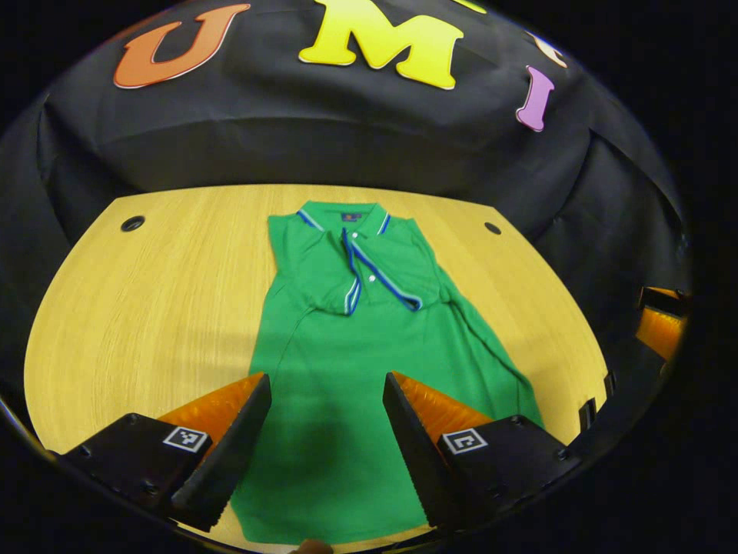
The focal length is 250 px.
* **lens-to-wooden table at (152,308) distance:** 21.9 centimeters.
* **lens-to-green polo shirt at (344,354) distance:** 24.0 centimeters.
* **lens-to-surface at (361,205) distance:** 47.5 centimeters.
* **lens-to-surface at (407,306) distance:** 30.2 centimeters.
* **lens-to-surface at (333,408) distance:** 19.4 centimeters.
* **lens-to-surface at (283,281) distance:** 29.9 centimeters.
